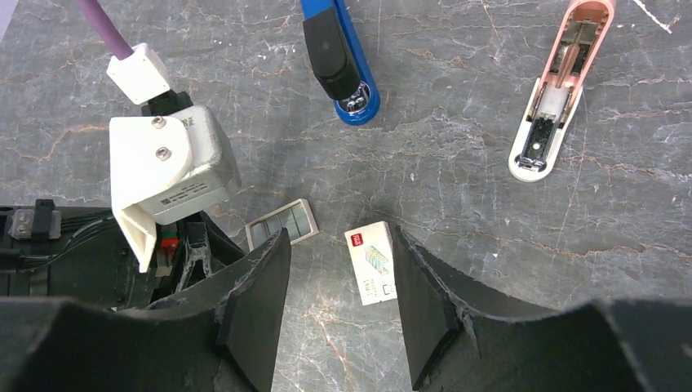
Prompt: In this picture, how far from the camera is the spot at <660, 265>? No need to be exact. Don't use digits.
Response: two hundred seven millimetres

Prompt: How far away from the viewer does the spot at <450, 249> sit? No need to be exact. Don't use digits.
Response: two hundred forty-nine millimetres

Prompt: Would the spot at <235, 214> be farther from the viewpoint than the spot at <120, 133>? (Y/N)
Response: Y

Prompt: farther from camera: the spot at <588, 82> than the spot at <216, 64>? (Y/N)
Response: N

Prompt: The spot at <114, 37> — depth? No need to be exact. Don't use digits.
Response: one hundred forty-two millimetres

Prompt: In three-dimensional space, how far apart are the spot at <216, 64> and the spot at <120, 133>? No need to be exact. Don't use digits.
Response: two hundred thirty-six millimetres

